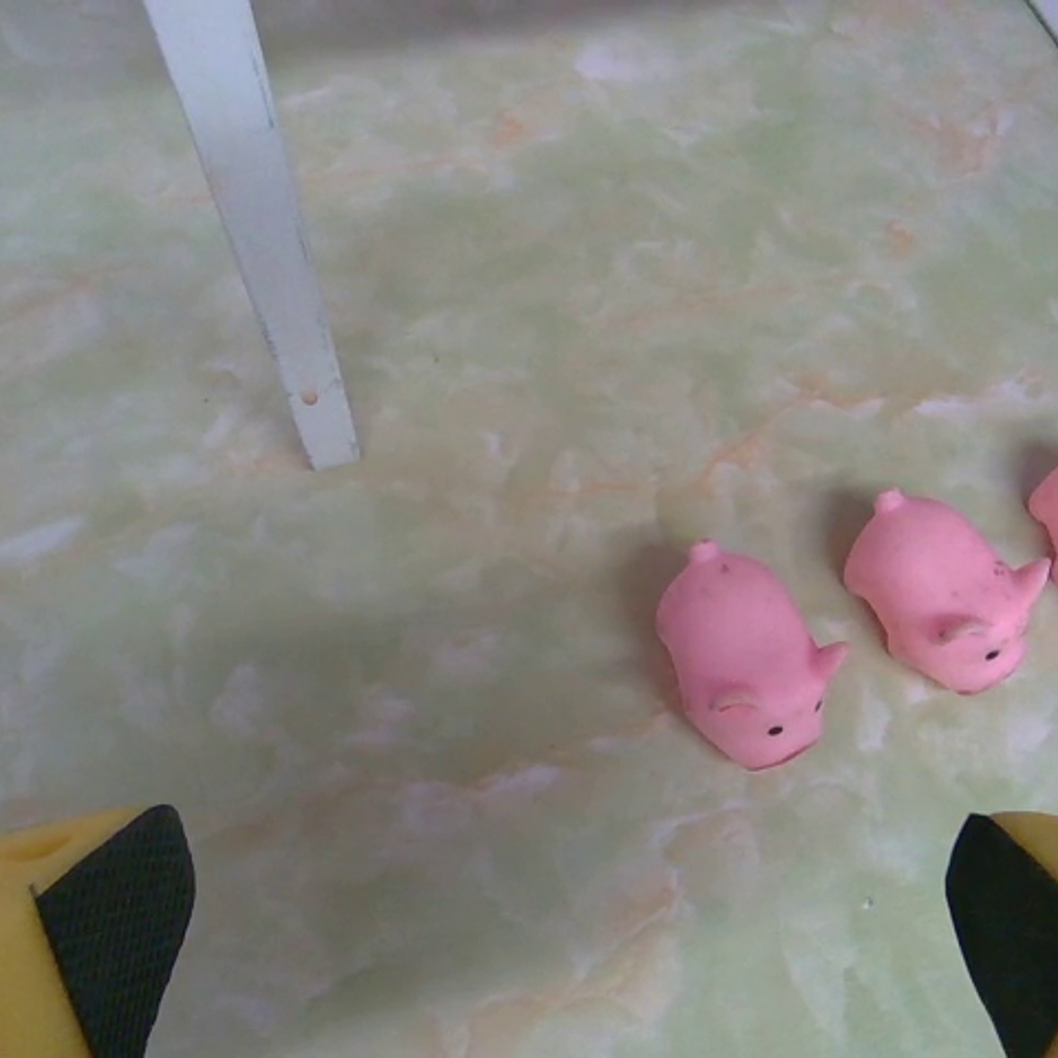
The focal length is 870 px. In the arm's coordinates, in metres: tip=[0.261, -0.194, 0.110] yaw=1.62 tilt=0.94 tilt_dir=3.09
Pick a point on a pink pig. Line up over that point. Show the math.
Pink pig: pixel (750, 666)
Where the gripper would land: (511, 855)
Gap right in the image ≈ 0.046 m
Gap up in the image ≈ 0.036 m
Image right, in the arm's axes = (cos(yaw), sin(yaw)) = (cos(1.62), sin(1.62)) = (-0.049, 0.999)
Image up, in the arm's axes = (-sin(yaw), cos(yaw)) = (-0.999, -0.049)
Move = gap right × image right + gap up × image up = 0.046 × (-0.049, 0.999) + 0.036 × (-0.999, -0.049) = (-0.038, 0.044) m
New position = tip + move = (0.261, -0.194) + (-0.038, 0.044) = (0.223, -0.150) m
Distance to move = √((-0.038)² + 0.044²) = 0.058 m
Already lined up (within 0.02 m)? 0.058 ≥ 0.02, so no
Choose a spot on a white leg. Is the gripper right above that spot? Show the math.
White leg: pixel (206, 38)
Where the gripper would land: (511, 855)
Gap right in the image ≈ -0.049 m
Gap up in the image ≈ 0.085 m
Image right, in the arm's axes = (cos(yaw), sin(yaw)) = (cos(1.62), sin(1.62)) = (-0.049, 0.999)
Image up, in the arm's axes = (-sin(yaw), cos(yaw)) = (-0.999, -0.049)
Move = gap right × image right + gap up × image up = -0.049 × (-0.049, 0.999) + 0.085 × (-0.999, -0.049) = (-0.083, -0.053) m
New position = tip + move = (0.261, -0.194) + (-0.083, -0.053) = (0.178, -0.247) m
Distance to move = √((-0.083)² + (-0.053)²) = 0.098 m
Lined up (within 0.02 m)? 0.098 ≥ 0.02, so no
